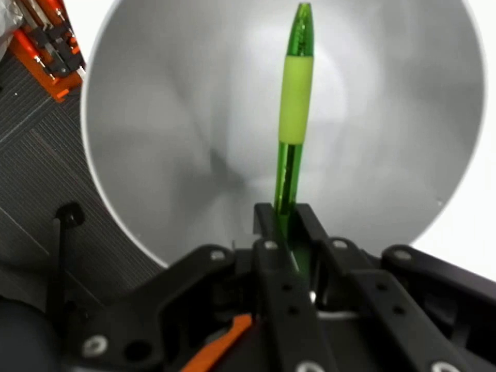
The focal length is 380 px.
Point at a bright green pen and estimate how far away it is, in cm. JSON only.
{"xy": [298, 67], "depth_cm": 13.2}
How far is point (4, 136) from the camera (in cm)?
99.1
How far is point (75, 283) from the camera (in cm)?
116.2
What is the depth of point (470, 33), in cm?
15.3
